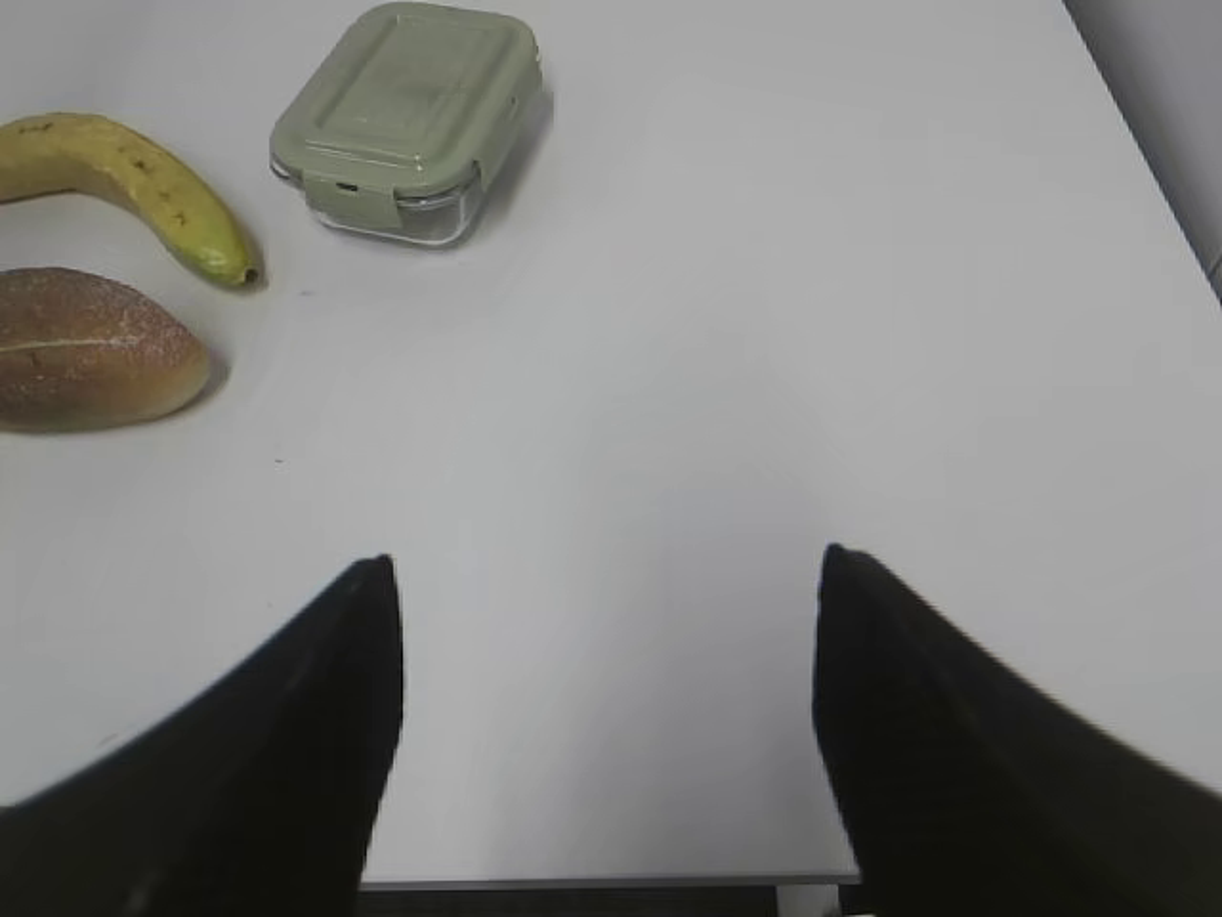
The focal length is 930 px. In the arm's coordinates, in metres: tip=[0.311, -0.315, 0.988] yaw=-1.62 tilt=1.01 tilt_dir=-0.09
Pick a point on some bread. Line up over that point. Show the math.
Bread: at (96, 348)
Going straight down, the gripper lands at: (553, 880)
Gap right in the image ≈ -0.188 m
Gap up in the image ≈ 0.192 m
Image right, in the arm's axes = (cos(yaw), sin(yaw)) = (cos(-1.62), sin(-1.62)) = (-0.049, -0.999)
Image up, in the arm's axes = (-sin(yaw), cos(yaw)) = (0.999, -0.049)
Move = gap right × image right + gap up × image up = -0.188 × (-0.049, -0.999) + 0.192 × (0.999, -0.049) = (0.201, 0.178) m
Target = tip + move = (0.311, -0.315) + (0.201, 0.178) = (0.512, -0.137) m
Distance to move = √(0.201² + 0.178²) = 0.268 m
Lined up before the move (within 0.02 m)? 0.268 ≥ 0.02, so no
